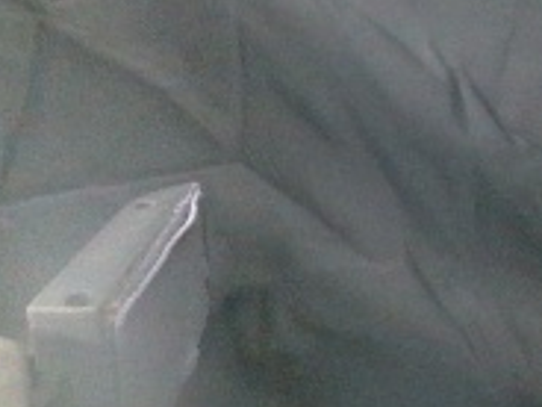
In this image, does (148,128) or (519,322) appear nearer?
(519,322)

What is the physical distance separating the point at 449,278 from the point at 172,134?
0.082m

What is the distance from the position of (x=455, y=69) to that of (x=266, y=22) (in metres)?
0.053

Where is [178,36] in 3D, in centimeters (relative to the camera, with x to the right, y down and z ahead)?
(-2.5, -4.6, 18.1)

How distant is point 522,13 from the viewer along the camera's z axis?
0.529ft

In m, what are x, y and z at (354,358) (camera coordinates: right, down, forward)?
(0.018, 0.032, 0.134)

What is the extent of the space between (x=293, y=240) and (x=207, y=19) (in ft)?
0.223

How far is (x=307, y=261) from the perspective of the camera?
153 millimetres

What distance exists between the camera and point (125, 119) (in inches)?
6.98

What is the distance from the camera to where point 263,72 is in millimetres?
173

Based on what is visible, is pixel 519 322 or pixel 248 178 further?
pixel 248 178

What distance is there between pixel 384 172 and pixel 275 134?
1.22 inches

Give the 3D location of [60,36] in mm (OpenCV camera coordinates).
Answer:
(-58, -47, 187)

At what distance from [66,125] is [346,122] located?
0.075 m

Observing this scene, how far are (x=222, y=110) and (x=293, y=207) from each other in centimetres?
3.4

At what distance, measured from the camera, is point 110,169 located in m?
0.174

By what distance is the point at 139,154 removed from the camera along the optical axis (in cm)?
17.4

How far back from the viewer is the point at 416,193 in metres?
0.155

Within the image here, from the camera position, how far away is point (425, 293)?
140mm

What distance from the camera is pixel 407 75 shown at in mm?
163
